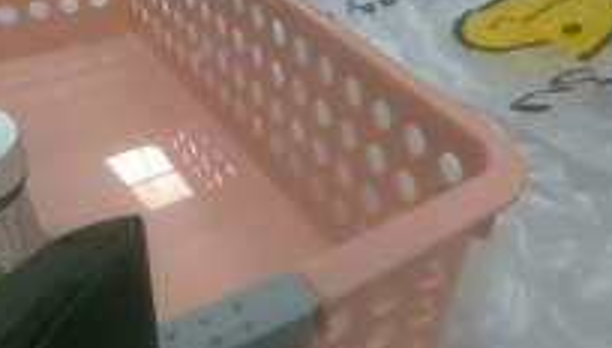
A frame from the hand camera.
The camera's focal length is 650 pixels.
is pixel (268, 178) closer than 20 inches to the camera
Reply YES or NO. YES
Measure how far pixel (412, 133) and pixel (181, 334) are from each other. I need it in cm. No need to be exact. 9 centimetres
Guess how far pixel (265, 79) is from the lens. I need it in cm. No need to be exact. 25 centimetres
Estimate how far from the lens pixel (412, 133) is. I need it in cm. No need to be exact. 18 centimetres
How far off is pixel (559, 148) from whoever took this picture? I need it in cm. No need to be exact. 29 centimetres
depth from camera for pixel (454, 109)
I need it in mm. 168 millimetres
